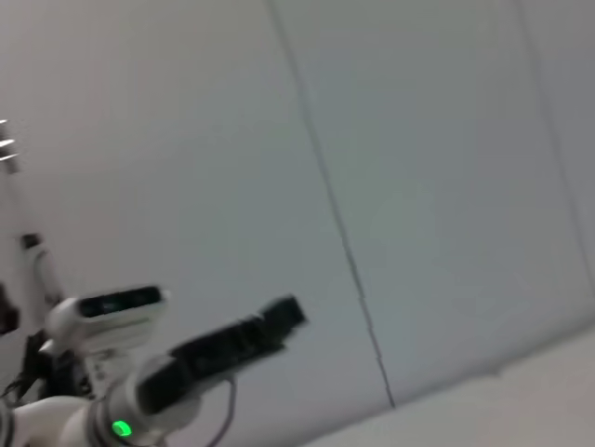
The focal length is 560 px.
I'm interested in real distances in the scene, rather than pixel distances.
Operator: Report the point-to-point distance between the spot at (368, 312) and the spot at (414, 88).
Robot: Roughly 40.8 centimeters in a straight line.
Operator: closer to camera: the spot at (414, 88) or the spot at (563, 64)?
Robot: I'd say the spot at (563, 64).
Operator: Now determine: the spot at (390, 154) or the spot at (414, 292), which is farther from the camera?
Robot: The spot at (390, 154), I'd say.
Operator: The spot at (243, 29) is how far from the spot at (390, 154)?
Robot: It comes to 30.5 centimeters.
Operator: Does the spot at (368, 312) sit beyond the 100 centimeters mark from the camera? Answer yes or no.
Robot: no
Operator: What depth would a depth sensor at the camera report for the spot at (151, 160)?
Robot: 73.5 centimeters, roughly.
